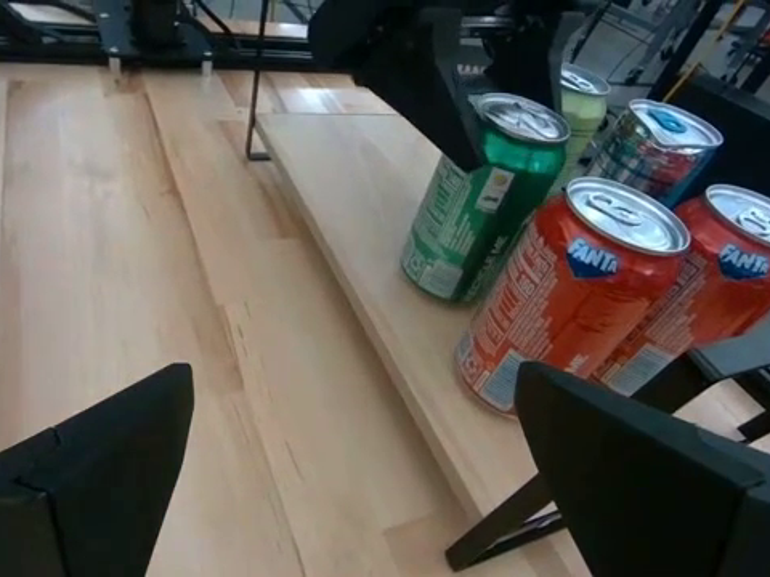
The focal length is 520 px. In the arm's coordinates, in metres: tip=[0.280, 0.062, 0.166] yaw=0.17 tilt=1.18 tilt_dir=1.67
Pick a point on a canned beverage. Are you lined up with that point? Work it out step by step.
Canned beverage: at (660, 145)
Going straight down, the gripper lands: below the image
Error right in the image ≈ 0.186 m
Error up in the image ≈ 0.195 m
Image right, in the arm's axes = (cos(yaw), sin(yaw)) = (cos(0.17), sin(0.17)) = (0.986, 0.169)
Image up, in the arm's axes = (-sin(yaw), cos(yaw)) = (-0.169, 0.986)
Move = error right × image right + error up × image up = 0.186 × (0.986, 0.169) + 0.195 × (-0.169, 0.986) = (0.150, 0.224) m
Goal = tip + move = (0.280, 0.062) + (0.150, 0.224) = (0.430, 0.286) m
Distance to move = √(0.150² + 0.224²) = 0.270 m
Lined up (within 0.02 m)? 0.270 ≥ 0.02, so no
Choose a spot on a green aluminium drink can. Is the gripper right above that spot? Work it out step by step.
Green aluminium drink can: at (478, 205)
Going straight down, the gripper lands: below the image
Error right in the image ≈ 0.094 m
Error up in the image ≈ 0.179 m
Image right, in the arm's axes = (cos(yaw), sin(yaw)) = (cos(0.17), sin(0.17)) = (0.986, 0.169)
Image up, in the arm's axes = (-sin(yaw), cos(yaw)) = (-0.169, 0.986)
Move = error right × image right + error up × image up = 0.094 × (0.986, 0.169) + 0.179 × (-0.169, 0.986) = (0.062, 0.192) m
Goal = tip + move = (0.280, 0.062) + (0.062, 0.192) = (0.342, 0.254) m
Distance to move = √(0.062² + 0.192²) = 0.202 m
Lined up (within 0.02 m)? 0.202 ≥ 0.02, so no
